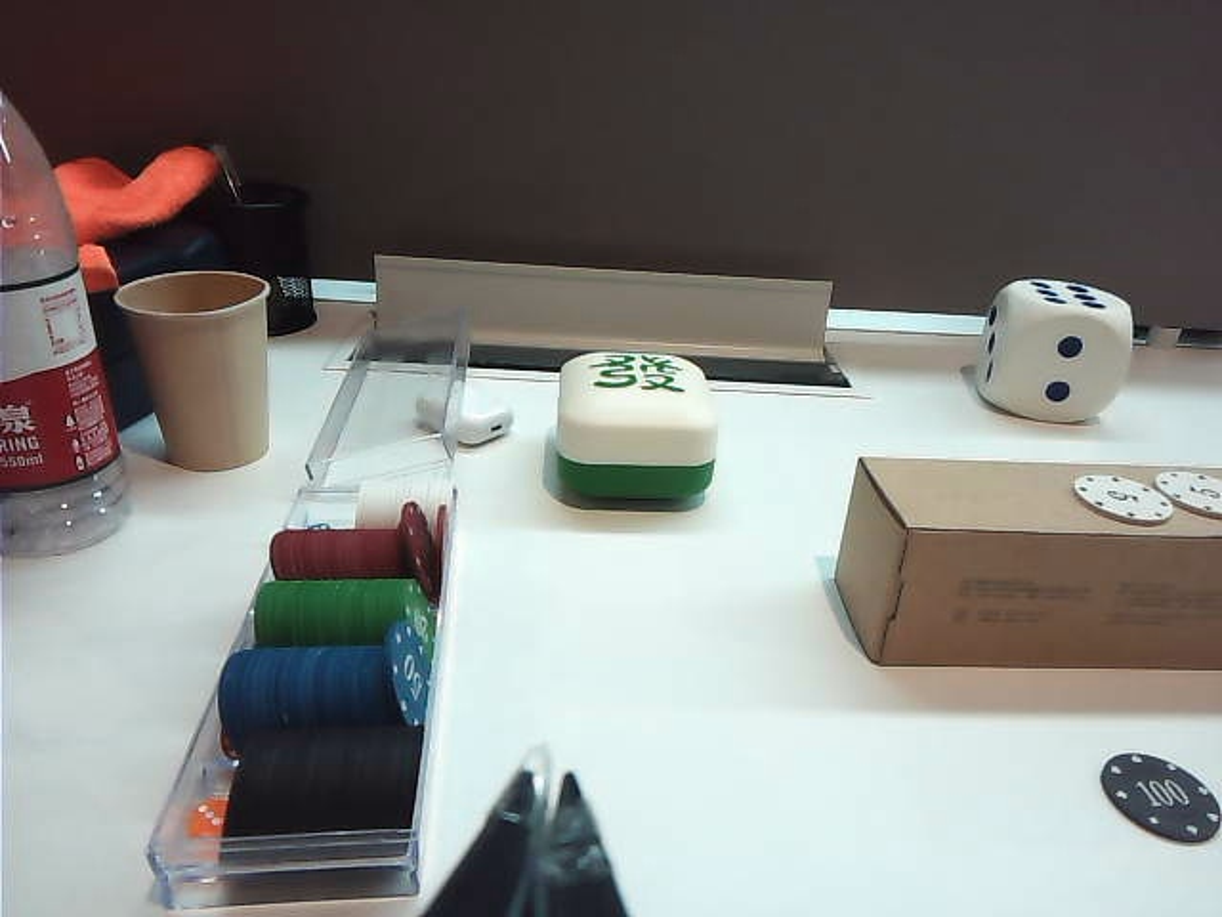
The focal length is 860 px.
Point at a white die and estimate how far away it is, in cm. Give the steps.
Location: (1058, 335)
Edge pixels: (1037, 419), (1072, 280)
Apparent span = sqrt((1072 - 1037)^2 + (419 - 280)^2) = 143 px
Real span ≈ 10.5 cm
Distance = focal length * real span / apparent span = 860 * 10.5 / 143 = 63.1 cm
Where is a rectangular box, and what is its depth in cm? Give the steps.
Location: (974, 562)
Edge pixels: (1027, 666), (1031, 466)
Apparent span = sqrt((1031 - 1027)^2 + (666 - 466)^2) = 200 px
Real span ≈ 8.8 cm
Distance = focal length * real span / apparent span = 860 * 8.8 / 200 = 37.8 cm
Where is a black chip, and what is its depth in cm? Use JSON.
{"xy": [1159, 797], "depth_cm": 31.2}
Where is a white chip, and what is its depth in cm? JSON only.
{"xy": [1110, 495], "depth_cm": 36.9}
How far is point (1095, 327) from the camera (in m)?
0.579
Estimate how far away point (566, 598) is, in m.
0.395
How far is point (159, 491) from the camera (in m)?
0.459
